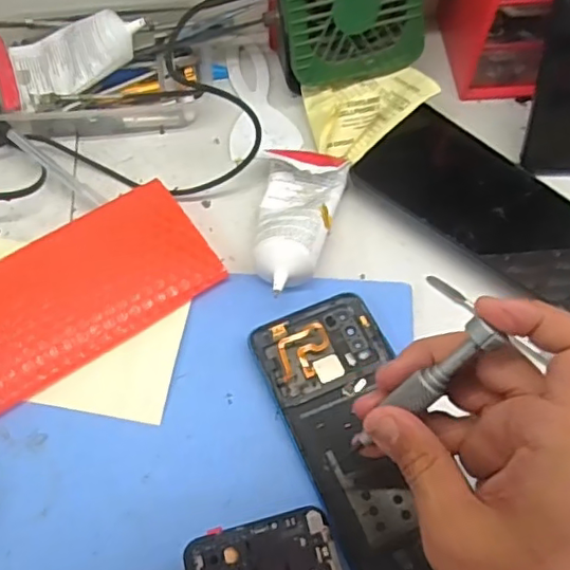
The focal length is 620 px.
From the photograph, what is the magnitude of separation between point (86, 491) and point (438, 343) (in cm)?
20.4

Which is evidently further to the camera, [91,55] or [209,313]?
[91,55]

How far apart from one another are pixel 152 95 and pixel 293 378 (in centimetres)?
24.2

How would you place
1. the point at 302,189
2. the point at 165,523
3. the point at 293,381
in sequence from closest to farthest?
the point at 165,523 < the point at 293,381 < the point at 302,189

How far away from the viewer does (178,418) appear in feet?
1.172

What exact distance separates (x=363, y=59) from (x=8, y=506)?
0.376m

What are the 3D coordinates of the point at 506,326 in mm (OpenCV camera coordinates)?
(92, 17, 267)

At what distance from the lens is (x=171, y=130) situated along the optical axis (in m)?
0.475

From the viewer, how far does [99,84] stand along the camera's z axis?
1.530 ft

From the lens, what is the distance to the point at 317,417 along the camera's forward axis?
0.358 metres

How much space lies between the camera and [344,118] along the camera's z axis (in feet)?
1.454

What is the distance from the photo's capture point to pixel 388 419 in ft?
0.929

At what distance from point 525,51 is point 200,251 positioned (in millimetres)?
273

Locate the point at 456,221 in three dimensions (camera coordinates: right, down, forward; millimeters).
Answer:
(111, -41, 413)

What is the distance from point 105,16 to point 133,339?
0.245 metres

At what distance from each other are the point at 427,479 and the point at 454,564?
34mm

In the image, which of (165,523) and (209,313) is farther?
(209,313)

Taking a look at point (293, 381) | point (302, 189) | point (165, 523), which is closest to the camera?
point (165, 523)

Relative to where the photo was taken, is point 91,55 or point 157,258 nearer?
point 157,258

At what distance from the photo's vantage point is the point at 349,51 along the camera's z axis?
455 millimetres

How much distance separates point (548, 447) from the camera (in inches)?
9.55

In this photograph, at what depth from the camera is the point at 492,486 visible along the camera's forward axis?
0.260 metres

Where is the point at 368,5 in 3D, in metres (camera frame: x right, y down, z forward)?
(0.057, -0.192, 0.435)
